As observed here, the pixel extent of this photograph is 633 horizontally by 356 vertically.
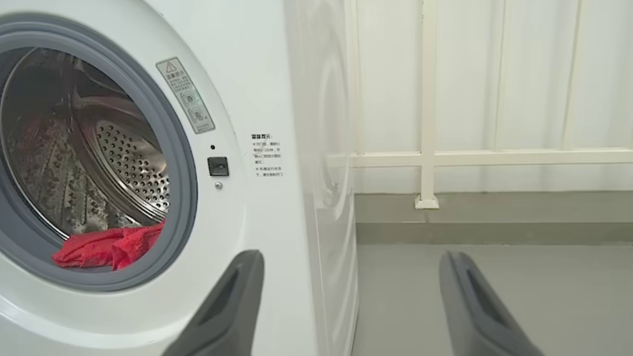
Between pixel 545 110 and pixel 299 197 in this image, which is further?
pixel 545 110

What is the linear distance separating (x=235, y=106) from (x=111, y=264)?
0.318 meters

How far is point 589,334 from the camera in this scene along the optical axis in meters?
0.799

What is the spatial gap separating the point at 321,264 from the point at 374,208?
0.770 m

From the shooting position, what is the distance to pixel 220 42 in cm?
43.0

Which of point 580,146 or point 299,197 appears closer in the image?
point 299,197

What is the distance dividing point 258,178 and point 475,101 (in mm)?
947

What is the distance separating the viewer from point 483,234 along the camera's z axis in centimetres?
117.3

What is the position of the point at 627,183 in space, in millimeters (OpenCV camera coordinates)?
(933, 16, 1273)

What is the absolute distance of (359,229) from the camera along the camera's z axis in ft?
3.998

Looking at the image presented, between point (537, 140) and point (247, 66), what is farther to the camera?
point (537, 140)

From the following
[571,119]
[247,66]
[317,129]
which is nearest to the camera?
[247,66]

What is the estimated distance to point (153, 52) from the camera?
463 millimetres

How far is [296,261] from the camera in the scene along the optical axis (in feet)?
1.620

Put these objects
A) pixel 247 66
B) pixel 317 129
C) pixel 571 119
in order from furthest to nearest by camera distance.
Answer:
pixel 571 119 > pixel 317 129 > pixel 247 66

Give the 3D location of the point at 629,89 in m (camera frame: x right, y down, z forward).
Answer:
(0.854, -0.243, 1.159)

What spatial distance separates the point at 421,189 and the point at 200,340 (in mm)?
1218

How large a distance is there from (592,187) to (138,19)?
1333mm

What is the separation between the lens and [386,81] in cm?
123.0

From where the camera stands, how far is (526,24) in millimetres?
1150

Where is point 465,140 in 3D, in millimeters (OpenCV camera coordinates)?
(435, -107, 1274)

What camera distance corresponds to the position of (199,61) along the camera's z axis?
0.454 meters

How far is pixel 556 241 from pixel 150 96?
1075mm
